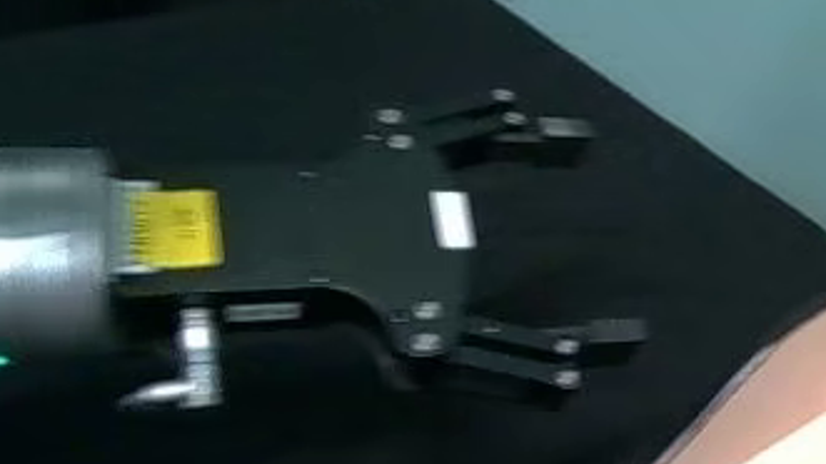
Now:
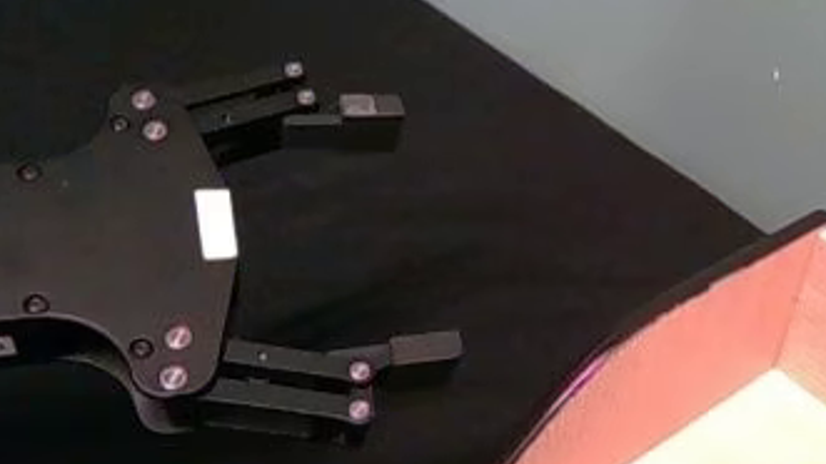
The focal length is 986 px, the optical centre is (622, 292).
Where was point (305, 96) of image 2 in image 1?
[513, 117]
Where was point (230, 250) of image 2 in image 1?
[465, 242]
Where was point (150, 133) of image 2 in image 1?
[396, 143]
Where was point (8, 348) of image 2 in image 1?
[292, 312]
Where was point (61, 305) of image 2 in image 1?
[338, 279]
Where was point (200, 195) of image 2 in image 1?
[437, 196]
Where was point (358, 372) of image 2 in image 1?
[566, 347]
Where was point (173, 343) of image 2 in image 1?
[425, 313]
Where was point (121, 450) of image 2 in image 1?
[311, 421]
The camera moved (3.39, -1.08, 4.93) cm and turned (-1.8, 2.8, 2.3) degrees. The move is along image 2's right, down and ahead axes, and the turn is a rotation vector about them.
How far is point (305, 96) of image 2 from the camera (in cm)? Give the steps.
In image 1: (513, 117)
Lens distortion: small
With the camera's turn undone = (513, 117) rotated by (1.8, -2.8, -2.3) degrees = (455, 89)
Parallax in x = 455 - 305 = 150 px
Pixels from centre = 455 - 622 = -167 px
Depth = (focal length × move right - pixels from centre × move ahead) / parallax = (986 × 3.39 - (-167) × 4.93) / 150 = (3342.54 - (-823.31)) / 150 = 4165.85 / 150 = 27.8 cm
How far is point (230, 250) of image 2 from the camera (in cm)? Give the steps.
In image 1: (465, 242)
Lens distortion: small
With the camera's turn undone = (465, 242) rotated by (1.8, -2.8, -2.3) degrees = (412, 218)
Parallax in x = 412 - 230 = 182 px
Pixels from centre = 412 - 622 = -210 px
Depth = (focal length × move right - pixels from centre × move ahead) / parallax = (986 × 3.39 - (-210) × 4.93) / 182 = (3342.54 - (-1035.3)) / 182 = 4377.84 / 182 = 24.1 cm
